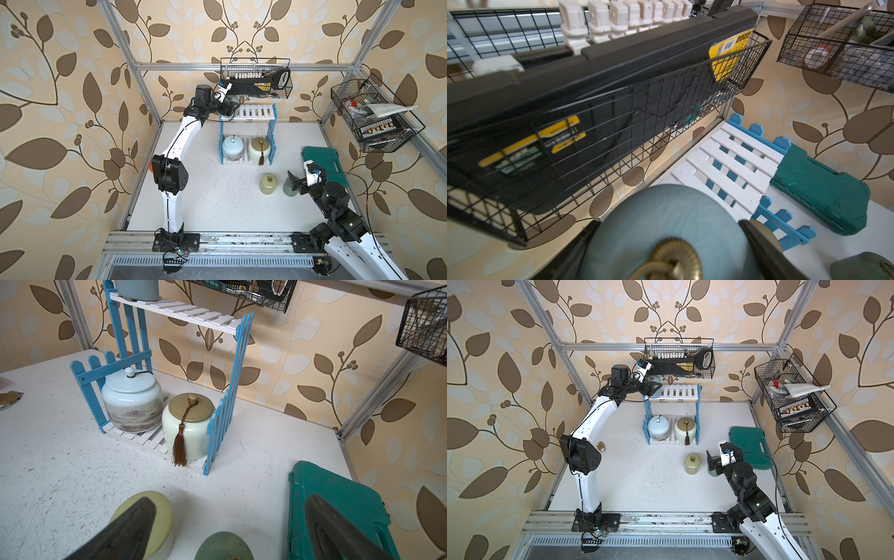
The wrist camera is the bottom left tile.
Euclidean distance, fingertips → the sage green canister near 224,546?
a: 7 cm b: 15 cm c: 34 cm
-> b
